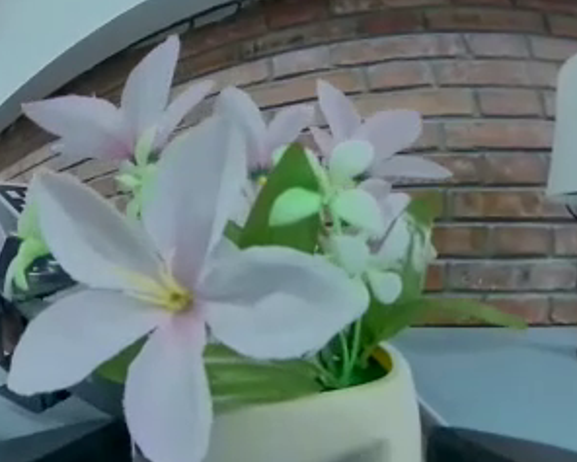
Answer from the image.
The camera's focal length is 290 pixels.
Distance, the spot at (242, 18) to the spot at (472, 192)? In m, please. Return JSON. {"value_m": 0.570}
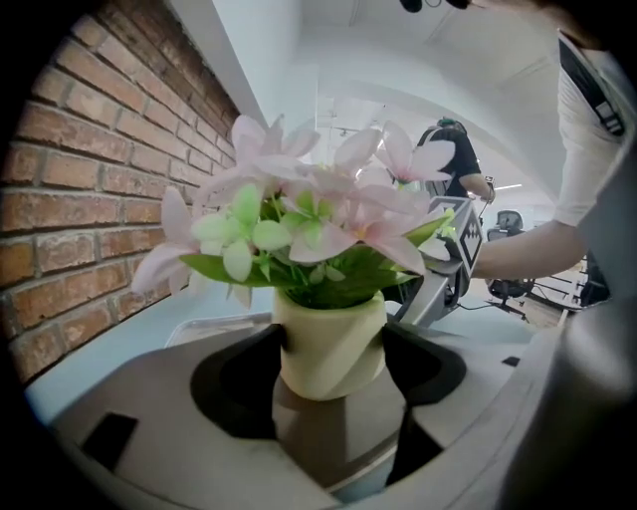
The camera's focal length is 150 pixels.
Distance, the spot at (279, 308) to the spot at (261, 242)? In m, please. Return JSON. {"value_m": 0.043}
